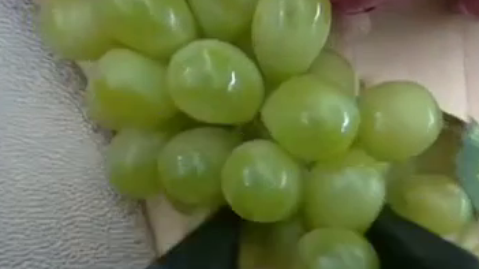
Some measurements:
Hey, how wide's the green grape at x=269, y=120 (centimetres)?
Width-wise, the green grape at x=269, y=120 comes in at 1.9 centimetres.
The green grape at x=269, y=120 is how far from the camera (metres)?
From the lens, the green grape at x=269, y=120 is about 0.093 metres away.
